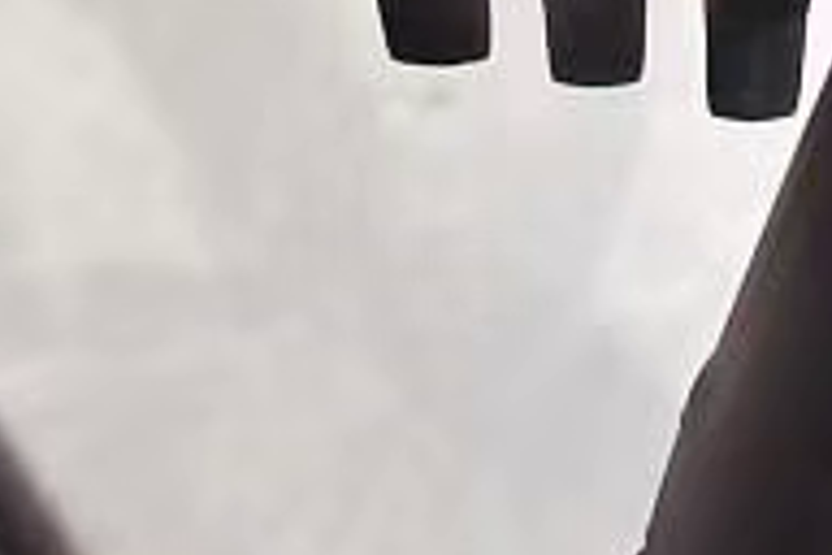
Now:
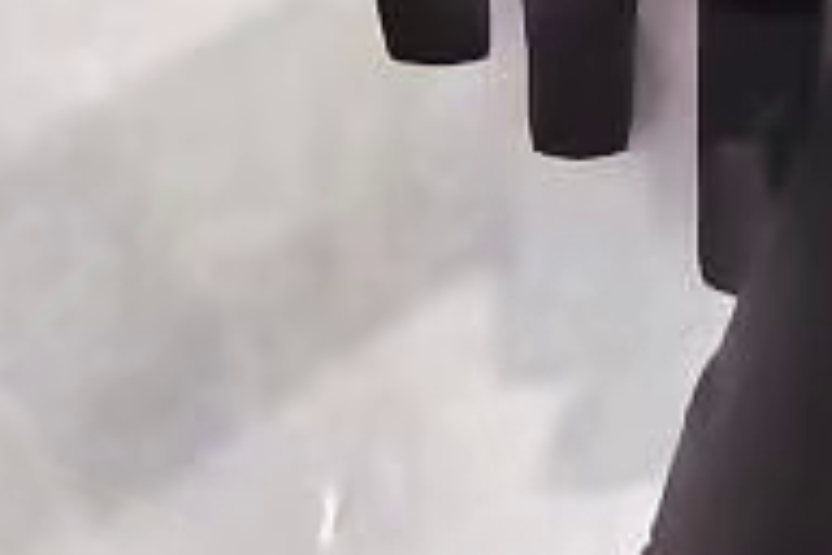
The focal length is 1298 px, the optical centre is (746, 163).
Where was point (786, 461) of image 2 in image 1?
on the gripper
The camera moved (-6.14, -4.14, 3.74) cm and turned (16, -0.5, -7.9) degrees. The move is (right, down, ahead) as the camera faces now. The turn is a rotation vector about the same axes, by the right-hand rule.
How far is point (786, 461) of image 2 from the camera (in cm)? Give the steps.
Match in image 1: it moves with the camera, so can't triangulate
Depth by eye ~ 8.5 cm
